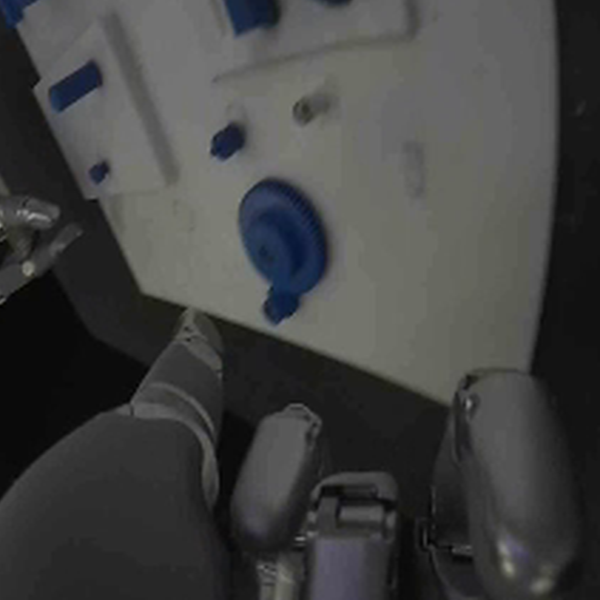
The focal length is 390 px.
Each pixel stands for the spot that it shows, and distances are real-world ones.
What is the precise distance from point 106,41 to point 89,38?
0.066ft

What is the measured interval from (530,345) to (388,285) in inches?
3.17

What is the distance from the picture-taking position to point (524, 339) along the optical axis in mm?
185

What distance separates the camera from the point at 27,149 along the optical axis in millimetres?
419

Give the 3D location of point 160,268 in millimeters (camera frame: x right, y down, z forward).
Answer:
(-137, -29, 378)

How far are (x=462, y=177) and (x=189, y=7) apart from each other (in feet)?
0.483

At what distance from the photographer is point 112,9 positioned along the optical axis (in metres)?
0.222

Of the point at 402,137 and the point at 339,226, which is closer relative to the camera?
the point at 402,137

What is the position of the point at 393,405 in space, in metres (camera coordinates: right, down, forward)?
(0.068, 0.056, 0.274)

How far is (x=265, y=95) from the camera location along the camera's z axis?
0.208 metres

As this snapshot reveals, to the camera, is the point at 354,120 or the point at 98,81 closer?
the point at 354,120

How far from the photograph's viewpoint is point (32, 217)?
28.6 centimetres

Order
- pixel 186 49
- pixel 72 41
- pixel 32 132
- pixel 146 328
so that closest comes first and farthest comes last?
pixel 186 49
pixel 72 41
pixel 32 132
pixel 146 328

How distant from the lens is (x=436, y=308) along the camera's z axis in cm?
21.3

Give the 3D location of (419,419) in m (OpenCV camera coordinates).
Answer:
(0.084, 0.061, 0.263)

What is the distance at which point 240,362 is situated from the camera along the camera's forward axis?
378mm

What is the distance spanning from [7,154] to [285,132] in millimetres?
488

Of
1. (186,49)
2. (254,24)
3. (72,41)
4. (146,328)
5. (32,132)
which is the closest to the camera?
(254,24)

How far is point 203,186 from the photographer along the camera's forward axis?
0.277 m

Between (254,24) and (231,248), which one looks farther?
(231,248)

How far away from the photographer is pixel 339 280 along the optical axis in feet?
0.809

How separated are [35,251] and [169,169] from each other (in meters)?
0.158

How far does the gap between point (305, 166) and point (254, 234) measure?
4.7 centimetres
